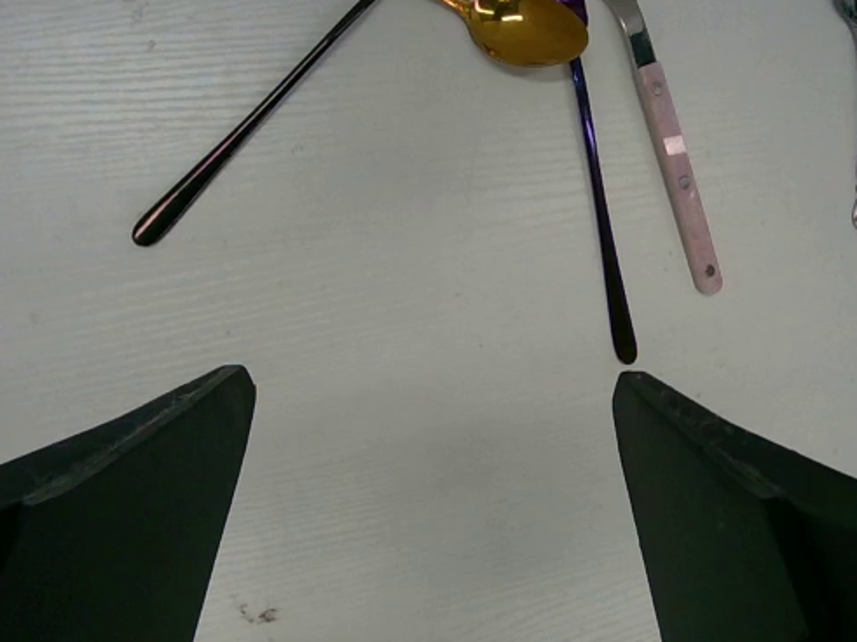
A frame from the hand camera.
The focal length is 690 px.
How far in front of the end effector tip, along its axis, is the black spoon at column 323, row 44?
Around 18.7 centimetres
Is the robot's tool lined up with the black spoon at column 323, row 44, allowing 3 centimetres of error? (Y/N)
N
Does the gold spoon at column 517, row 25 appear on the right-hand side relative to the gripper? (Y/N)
Y
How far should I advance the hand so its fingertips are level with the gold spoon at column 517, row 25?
Around 19.7 centimetres
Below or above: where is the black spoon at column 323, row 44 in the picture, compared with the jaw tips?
Above
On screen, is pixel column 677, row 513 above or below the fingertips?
Below
